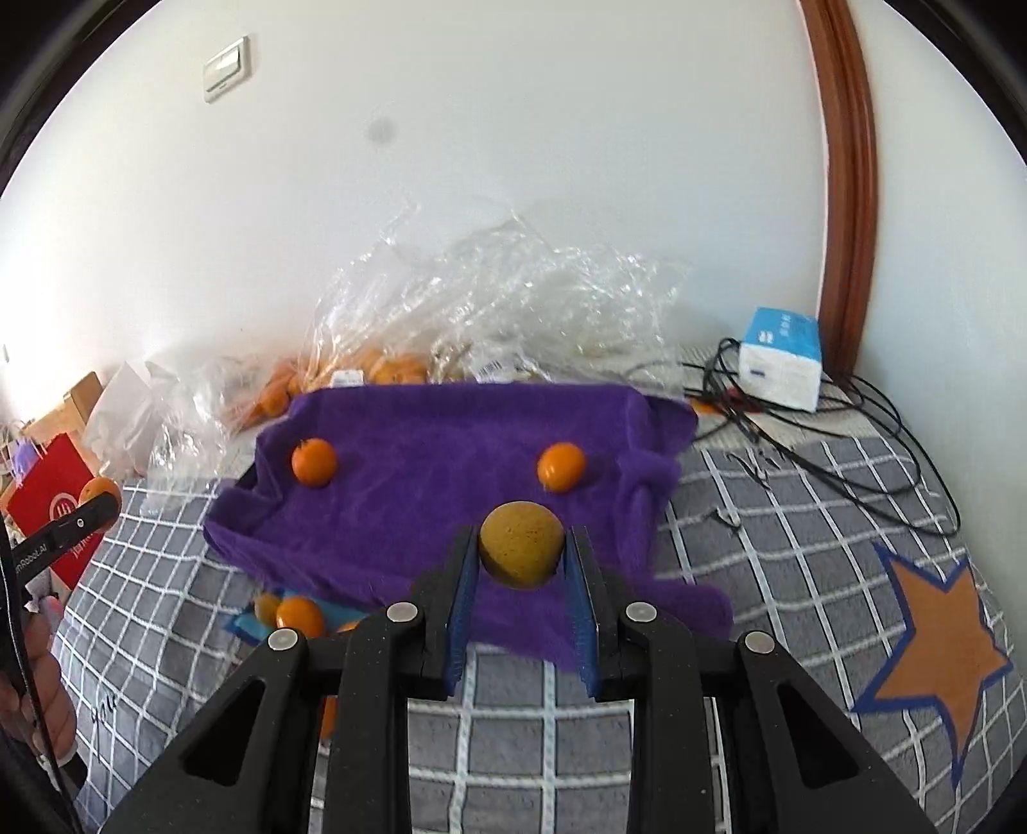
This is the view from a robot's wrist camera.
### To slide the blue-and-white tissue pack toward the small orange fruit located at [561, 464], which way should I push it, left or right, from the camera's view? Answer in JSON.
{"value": "left"}

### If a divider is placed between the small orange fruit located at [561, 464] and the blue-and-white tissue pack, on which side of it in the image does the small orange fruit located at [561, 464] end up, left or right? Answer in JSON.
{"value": "left"}

